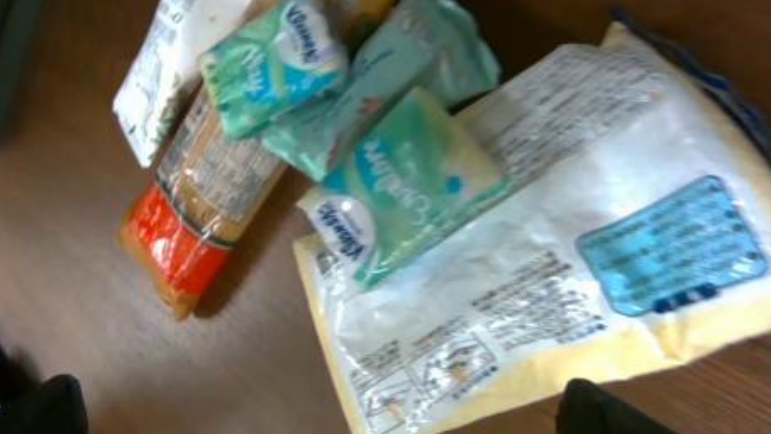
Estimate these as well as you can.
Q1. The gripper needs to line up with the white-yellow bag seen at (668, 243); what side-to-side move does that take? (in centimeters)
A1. 12.1 centimeters to the right.

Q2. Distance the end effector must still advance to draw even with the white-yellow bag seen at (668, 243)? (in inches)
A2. 3.8 inches.

